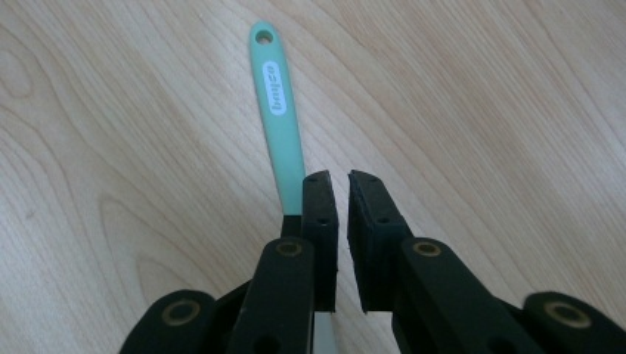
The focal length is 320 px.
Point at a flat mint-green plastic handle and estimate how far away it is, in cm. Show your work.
Pixel: (284, 123)
Opposite edges: (261, 122), (296, 115)
Apparent size = sqrt((296 - 261)**2 + (122 - 115)**2) = 36 px
True size ~ 1.5 cm
Depth = focal length * true size / apparent size = 320 * 1.5 / 36 = 13.3 cm
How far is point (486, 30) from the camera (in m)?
0.16
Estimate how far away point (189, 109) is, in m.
0.14
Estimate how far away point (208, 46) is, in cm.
14.3
